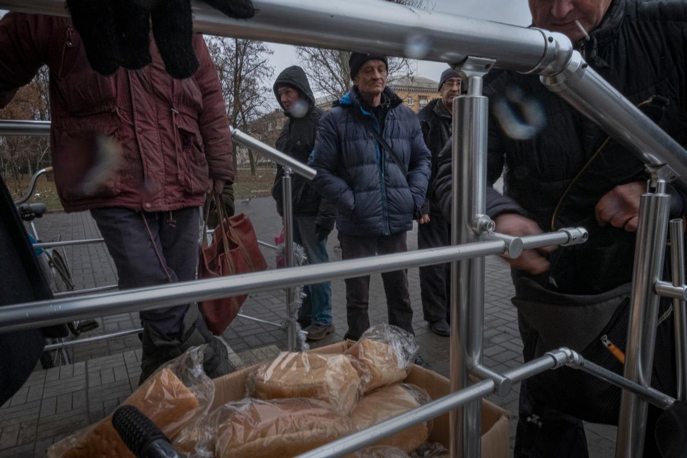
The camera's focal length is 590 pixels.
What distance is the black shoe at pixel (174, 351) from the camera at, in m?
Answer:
2.202
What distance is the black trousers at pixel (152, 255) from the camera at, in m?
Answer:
2.175
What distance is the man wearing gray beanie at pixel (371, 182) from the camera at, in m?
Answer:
3.104
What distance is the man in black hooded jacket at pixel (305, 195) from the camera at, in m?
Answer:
3.676
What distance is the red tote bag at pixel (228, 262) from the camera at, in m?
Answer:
2.300
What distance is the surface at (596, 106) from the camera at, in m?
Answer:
1.328
